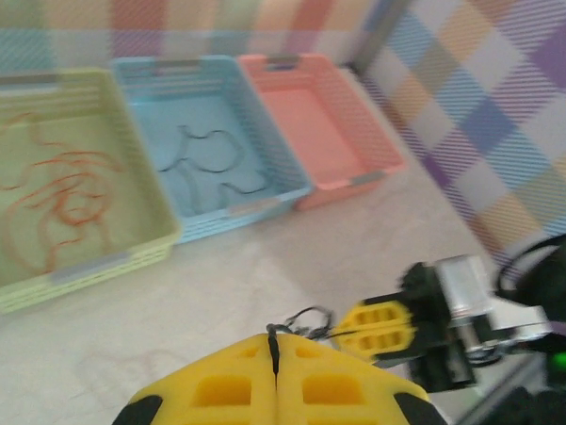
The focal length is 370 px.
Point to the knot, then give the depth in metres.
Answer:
[309, 321], 0.519 metres

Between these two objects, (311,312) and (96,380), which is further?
(311,312)

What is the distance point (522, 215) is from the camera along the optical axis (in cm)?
73.5

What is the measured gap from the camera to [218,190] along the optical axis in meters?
0.577

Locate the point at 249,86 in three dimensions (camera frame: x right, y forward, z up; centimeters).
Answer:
(-5.7, 61.5, 21.0)

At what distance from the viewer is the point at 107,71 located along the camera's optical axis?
0.523 meters

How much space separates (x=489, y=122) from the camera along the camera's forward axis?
2.451ft

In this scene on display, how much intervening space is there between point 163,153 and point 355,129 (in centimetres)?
36.7

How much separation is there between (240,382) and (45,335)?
426 mm

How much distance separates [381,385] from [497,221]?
832 mm

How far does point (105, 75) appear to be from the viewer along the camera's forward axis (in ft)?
1.707

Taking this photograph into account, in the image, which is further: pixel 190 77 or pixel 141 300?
pixel 190 77

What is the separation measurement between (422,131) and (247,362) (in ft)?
2.927

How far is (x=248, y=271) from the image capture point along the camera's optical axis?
526mm

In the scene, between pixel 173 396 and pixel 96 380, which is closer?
pixel 173 396

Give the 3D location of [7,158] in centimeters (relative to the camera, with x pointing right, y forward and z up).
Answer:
(-36.8, 47.9, 7.2)

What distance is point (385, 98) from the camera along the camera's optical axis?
93.6 centimetres

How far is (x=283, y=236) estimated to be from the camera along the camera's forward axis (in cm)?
58.1
